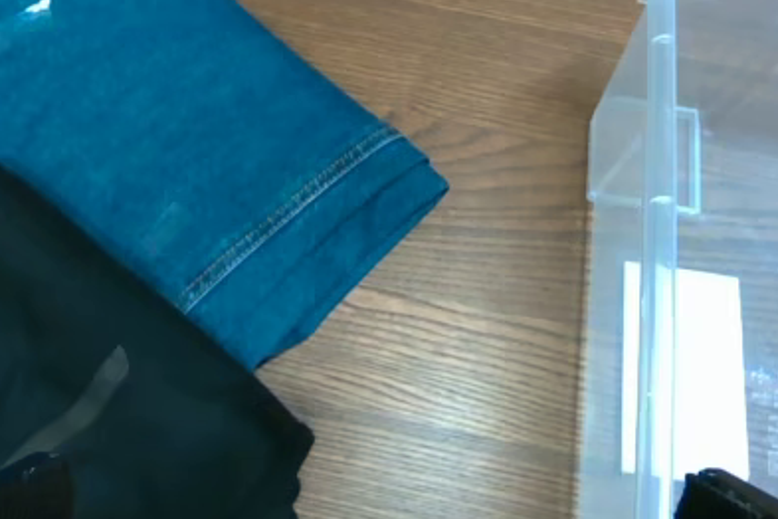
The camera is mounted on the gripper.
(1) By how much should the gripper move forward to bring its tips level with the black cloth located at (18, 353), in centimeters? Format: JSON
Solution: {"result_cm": 19.2}
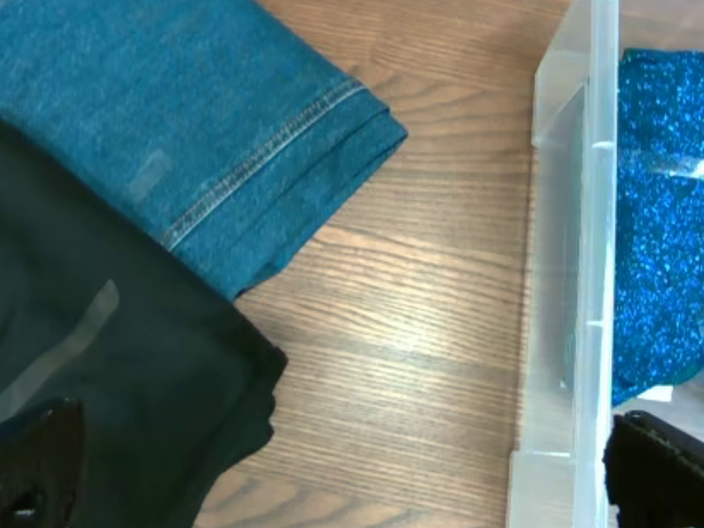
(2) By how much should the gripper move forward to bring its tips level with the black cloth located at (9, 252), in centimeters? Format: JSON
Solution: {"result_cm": 19.4}
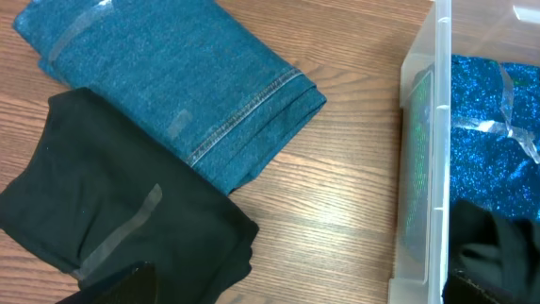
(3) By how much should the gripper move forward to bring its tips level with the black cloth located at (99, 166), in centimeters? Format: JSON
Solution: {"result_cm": 18.8}
